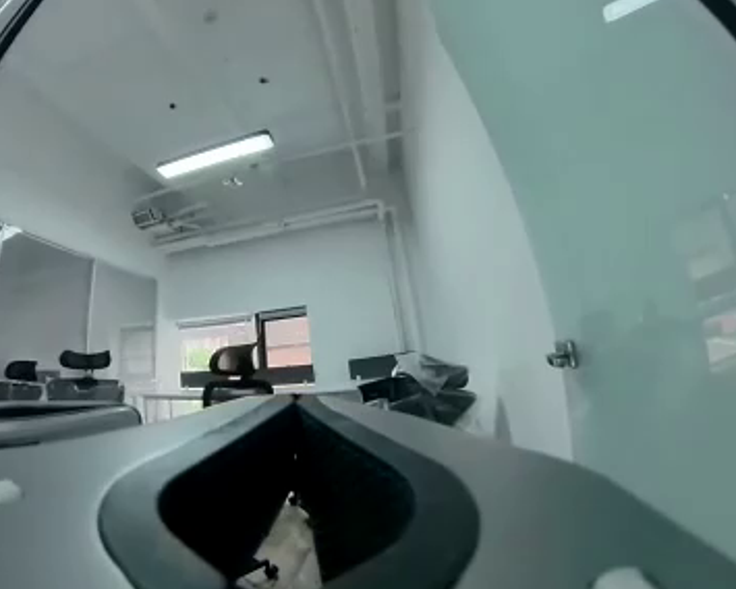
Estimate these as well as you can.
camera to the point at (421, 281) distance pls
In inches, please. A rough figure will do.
162 in
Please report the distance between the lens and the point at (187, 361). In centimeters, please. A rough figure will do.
440 cm
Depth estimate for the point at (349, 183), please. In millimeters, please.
4275 mm
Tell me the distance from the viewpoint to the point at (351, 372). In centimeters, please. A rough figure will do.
387 cm
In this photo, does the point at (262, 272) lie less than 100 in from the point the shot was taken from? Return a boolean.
false
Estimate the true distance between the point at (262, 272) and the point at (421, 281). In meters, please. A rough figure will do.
2.24 m
